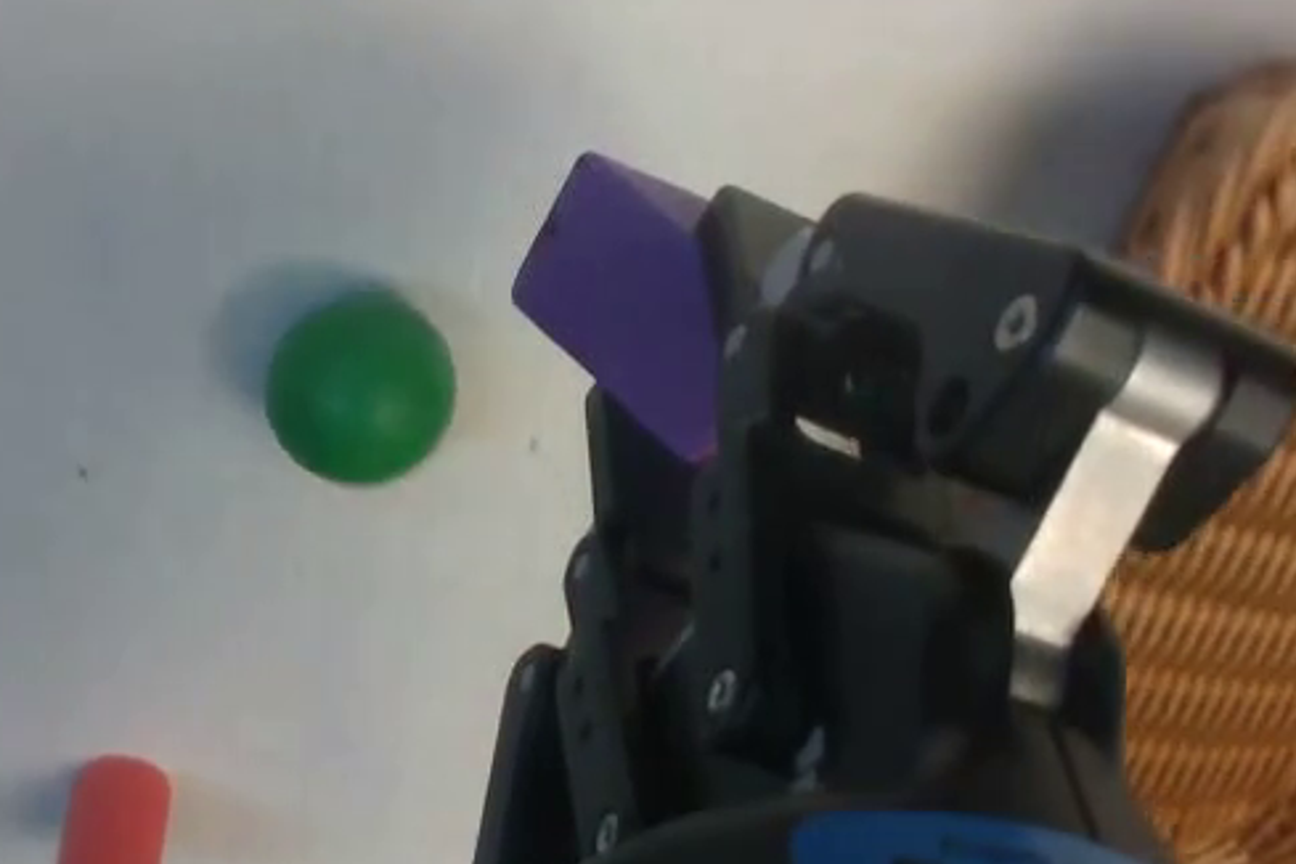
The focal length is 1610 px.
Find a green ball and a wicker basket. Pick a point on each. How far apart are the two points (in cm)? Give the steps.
Green ball: at (359, 372), depth ≈ 34.7 cm
Wicker basket: at (1215, 616), depth ≈ 43.2 cm
Difference in the image plane ≈ 22.8 cm
Depth difference = 43.2 − 34.7 = 8.5 cm
Total distance = √(difference in the image plane² + depth difference²) = √(22.8² + 8.5²) = 24.3 cm
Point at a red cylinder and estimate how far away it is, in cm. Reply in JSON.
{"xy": [117, 801], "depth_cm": 46.3}
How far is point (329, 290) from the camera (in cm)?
37.4
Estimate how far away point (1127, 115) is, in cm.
35.3
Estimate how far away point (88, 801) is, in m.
0.465
